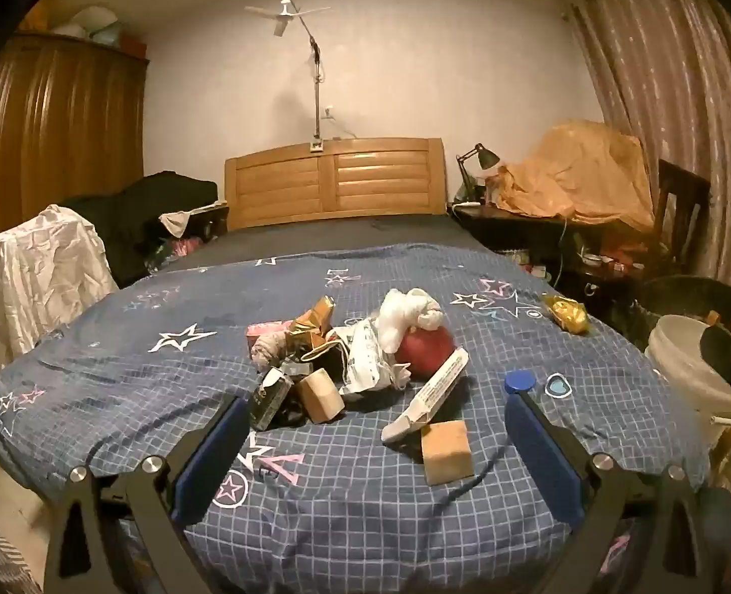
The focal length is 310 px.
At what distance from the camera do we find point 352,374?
345 millimetres

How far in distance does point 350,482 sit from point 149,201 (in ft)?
6.835

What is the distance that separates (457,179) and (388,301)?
1870mm

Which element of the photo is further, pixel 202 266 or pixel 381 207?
pixel 381 207

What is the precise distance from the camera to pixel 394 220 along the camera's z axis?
1.785 meters

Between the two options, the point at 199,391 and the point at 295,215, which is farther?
the point at 295,215

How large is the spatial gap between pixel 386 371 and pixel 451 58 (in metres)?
2.276

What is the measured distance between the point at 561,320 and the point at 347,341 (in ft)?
1.166

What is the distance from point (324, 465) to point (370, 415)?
0.265 ft

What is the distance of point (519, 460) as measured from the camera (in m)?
0.228

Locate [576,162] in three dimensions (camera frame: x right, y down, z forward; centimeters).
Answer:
(120.8, -80.9, 136.4)

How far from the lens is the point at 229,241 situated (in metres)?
1.647

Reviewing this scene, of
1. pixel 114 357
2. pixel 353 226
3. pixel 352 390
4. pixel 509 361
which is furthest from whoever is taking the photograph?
pixel 353 226

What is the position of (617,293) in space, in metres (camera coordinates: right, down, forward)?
(1.169, -0.036, 1.084)

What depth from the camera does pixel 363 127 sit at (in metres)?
1.870

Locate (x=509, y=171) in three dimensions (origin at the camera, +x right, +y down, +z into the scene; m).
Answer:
(0.876, -0.785, 1.644)

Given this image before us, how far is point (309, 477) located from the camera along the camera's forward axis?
236 mm

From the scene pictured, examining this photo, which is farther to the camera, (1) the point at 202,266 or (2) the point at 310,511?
(1) the point at 202,266

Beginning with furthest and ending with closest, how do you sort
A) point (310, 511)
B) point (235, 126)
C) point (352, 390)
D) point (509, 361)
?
point (235, 126) > point (509, 361) > point (352, 390) > point (310, 511)

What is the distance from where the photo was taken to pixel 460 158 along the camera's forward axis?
183.6 centimetres

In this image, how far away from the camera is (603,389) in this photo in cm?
28.0

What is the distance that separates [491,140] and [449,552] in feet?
7.438

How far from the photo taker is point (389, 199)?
6.409 feet
